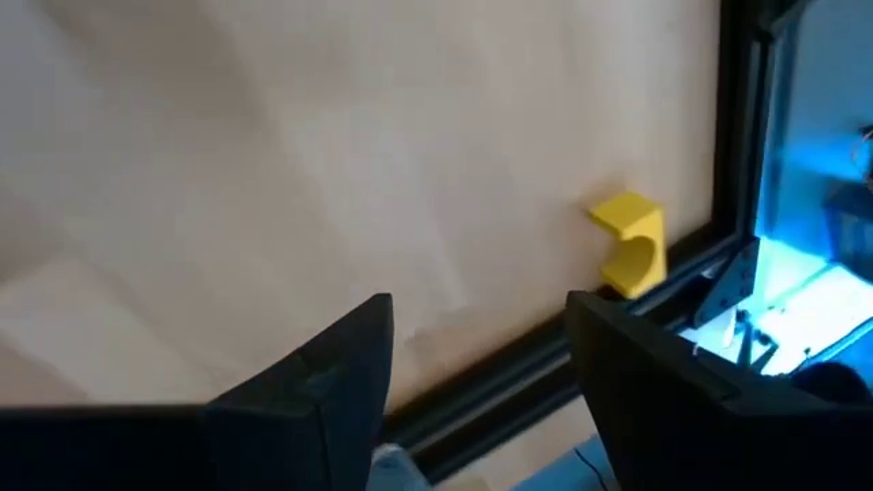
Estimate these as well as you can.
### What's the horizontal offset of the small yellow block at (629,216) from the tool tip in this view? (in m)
right 0.109

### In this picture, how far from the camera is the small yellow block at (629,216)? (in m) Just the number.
0.273

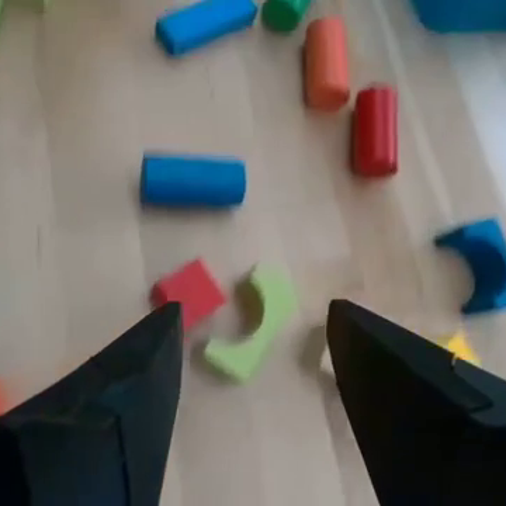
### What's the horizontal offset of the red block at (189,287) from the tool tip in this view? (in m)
left 0.024

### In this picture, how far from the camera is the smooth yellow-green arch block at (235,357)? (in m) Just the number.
0.245

